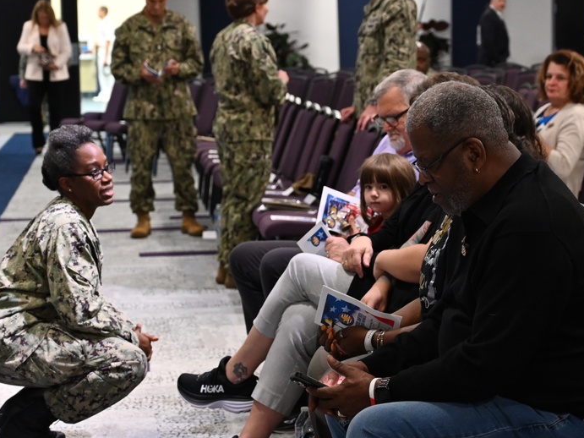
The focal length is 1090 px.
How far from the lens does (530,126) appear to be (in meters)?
2.64

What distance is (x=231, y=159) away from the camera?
591 cm

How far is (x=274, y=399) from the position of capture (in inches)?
123

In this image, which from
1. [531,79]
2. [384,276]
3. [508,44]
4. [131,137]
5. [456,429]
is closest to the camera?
[456,429]

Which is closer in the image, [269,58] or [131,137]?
[269,58]

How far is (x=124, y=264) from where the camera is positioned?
672cm

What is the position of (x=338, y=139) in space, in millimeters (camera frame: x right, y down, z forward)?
(242, -411, 5658)

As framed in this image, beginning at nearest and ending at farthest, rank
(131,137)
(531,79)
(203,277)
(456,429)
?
(456,429), (203,277), (131,137), (531,79)

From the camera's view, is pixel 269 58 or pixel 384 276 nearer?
pixel 384 276

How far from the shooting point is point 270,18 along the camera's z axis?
18052mm

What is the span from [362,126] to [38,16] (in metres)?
8.63

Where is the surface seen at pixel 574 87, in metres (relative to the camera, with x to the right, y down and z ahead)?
(1.26, -0.59, 4.86)

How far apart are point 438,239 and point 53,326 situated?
128 cm

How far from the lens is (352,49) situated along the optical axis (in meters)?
17.6

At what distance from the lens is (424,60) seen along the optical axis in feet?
31.7

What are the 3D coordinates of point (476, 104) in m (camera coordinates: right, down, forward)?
(0.37, -0.23, 2.16)

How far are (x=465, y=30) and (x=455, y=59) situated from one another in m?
0.50

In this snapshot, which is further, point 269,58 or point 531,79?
point 531,79

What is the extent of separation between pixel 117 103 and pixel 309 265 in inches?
355

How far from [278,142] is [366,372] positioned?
513cm

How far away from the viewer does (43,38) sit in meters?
13.0

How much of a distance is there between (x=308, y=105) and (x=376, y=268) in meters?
4.17

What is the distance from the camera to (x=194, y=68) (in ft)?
24.8
